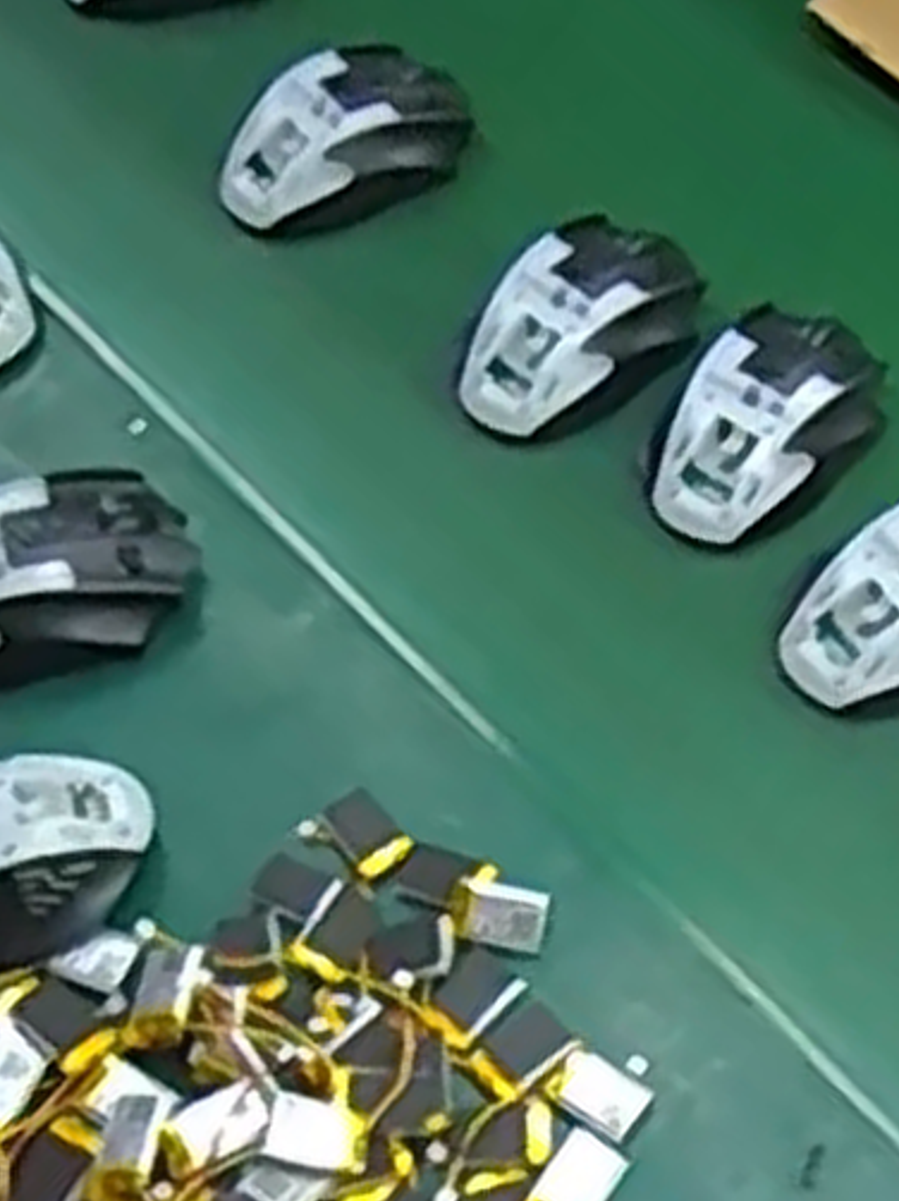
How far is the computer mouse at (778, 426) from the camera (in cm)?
75.8
